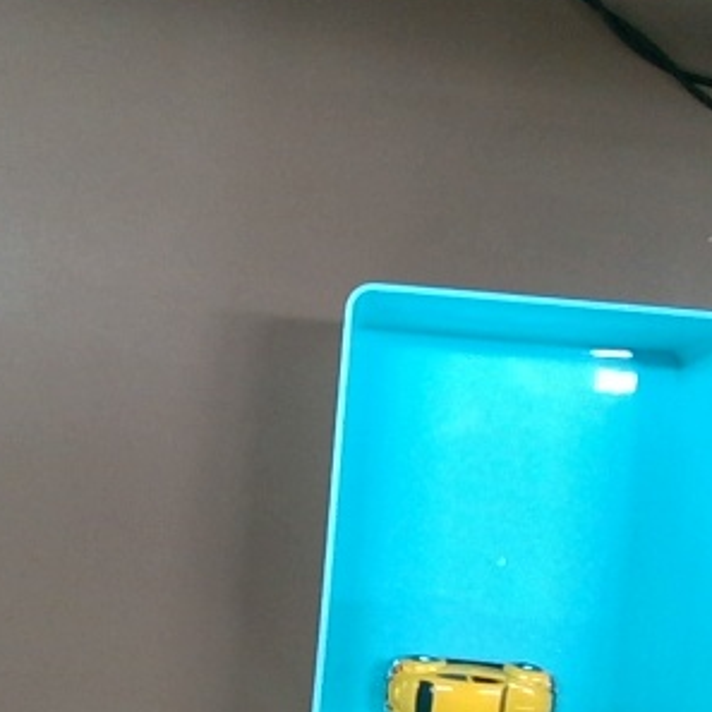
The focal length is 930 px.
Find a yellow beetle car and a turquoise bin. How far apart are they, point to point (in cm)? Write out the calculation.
Yellow beetle car: pixel (499, 701), depth ≈ 58.4 cm
Turquoise bin: pixel (547, 461), depth ≈ 60.8 cm
Offset across the image ≈ 15.6 cm
Depth offset = 60.8 - 58.4 = 2.4 cm
Total distance = √(offset across the image² + depth offset²) = √(15.6² + 2.4²) = 15.8 cm
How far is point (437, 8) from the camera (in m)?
0.606
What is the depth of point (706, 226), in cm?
61.1
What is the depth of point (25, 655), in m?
0.618
